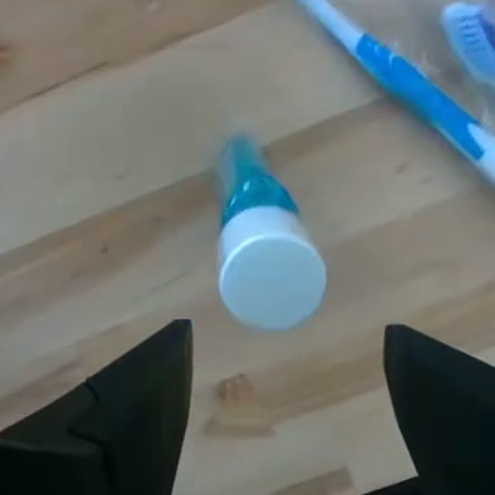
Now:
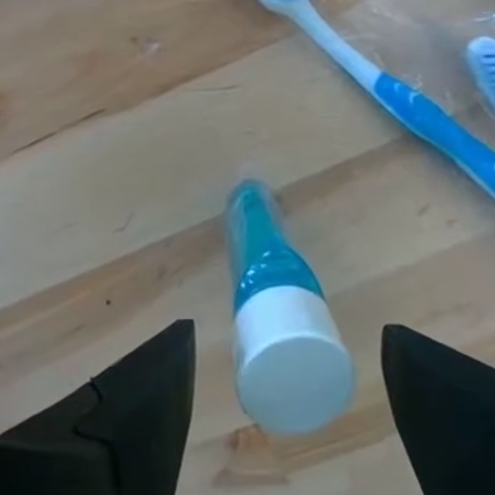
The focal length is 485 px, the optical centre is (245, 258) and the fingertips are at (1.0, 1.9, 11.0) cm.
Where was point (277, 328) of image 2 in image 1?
[254, 234]
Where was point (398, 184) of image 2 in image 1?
[378, 142]
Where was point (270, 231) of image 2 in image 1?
[253, 162]
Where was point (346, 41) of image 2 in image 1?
[331, 4]
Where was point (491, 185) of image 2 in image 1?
[463, 144]
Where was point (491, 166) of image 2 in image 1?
[464, 126]
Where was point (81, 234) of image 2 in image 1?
[82, 183]
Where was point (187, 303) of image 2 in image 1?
[180, 250]
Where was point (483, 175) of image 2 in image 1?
[456, 134]
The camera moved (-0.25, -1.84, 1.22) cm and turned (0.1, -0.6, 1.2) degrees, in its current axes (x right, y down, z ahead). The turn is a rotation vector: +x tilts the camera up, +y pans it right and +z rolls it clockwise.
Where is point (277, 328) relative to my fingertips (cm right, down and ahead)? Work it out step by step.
Match in image 1: (254, 234)
Lens distortion: small
With the camera's turn undone = (254, 234) rotated by (-0.1, 0.6, -1.2) degrees = (259, 235)
Shift in y = 235 - 328 = -93 px
Pixels from centre = 235 - 258 = -23 px
Depth = (focal length · move down - pixels from centre · move ahead) / shift = (485 · (-1.84) - (-23) · 1.22) / (-93) = (-892.4 - (-28.06)) / (-93) = -864.34 / (-93) = 9.3 cm
Right of the camera = (x - centre x) · depth / focal length = (277 - 245) · 9.3 / 485 = 0.6 cm
Down from the camera = (y - centre y) · depth / focal length = (328 - 258) · 9.3 / 485 = 1.3 cm
From the fingertips = (right, down, depth) - fingertips = (0.6, 1.3, 9.3) - (1.0, 1.9, 11.0) = (-0.4, -0.6, -1.7) cm
Would closing now pinch that exact spot? maybe
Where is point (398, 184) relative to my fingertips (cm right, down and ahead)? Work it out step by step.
Match in image 1: (378, 142)
Lens distortion: small
With the camera's turn undone = (378, 142) rotated by (-0.1, 0.6, -1.2) degrees = (381, 140)
Shift in y = 140 - 184 = -44 px
Pixels from centre = 140 - 258 = -118 px
Depth = (focal length · move down - pixels from centre · move ahead) / shift = (485 · (-1.84) - (-118) · 1.22) / (-44) = (-892.4 - (-143.96)) / (-44) = -748.44 / (-44) = 17.0 cm
Right of the camera = (x - centre x) · depth / focal length = (398 - 245) · 17.0 / 485 = 5.4 cm
Down from the camera = (y - centre y) · depth / focal length = (184 - 258) · 17.0 / 485 = -2.6 cm
From the fingertips = (right, down, depth) - fingertips = (5.4, -2.6, 17.0) - (1.0, 1.9, 11.0) = (4.4, -4.5, 6.0) cm
Would closing now pinch that exact spot? no
